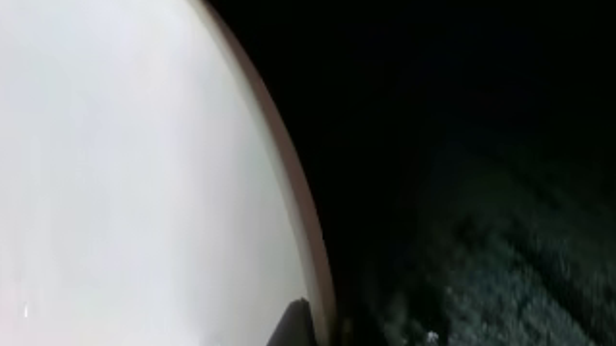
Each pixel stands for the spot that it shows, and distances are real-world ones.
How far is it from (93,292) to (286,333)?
69mm

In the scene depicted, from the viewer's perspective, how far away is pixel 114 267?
0.136 metres

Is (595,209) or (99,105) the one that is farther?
(595,209)

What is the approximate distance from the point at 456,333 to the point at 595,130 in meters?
0.063

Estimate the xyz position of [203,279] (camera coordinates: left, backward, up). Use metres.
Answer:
(0.021, -0.129, -0.021)

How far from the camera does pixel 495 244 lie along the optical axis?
0.162 m

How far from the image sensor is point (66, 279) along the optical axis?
0.140 metres

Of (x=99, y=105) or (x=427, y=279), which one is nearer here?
(x=99, y=105)

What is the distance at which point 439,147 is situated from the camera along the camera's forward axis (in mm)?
166

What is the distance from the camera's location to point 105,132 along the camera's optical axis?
5.23 inches

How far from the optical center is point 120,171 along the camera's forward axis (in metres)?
0.133

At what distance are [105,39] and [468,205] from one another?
0.321ft

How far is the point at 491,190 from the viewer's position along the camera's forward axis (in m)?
0.162

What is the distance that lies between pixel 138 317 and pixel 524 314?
0.094 meters

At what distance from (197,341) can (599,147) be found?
0.105 meters

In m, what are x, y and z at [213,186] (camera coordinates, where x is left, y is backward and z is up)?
(0.019, -0.127, -0.003)

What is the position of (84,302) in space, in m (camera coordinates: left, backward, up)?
(0.049, -0.139, -0.028)

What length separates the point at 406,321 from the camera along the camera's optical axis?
0.559 feet

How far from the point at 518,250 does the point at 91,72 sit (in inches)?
4.37

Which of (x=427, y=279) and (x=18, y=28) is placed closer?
(x=18, y=28)

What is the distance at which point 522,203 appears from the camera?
0.160 metres
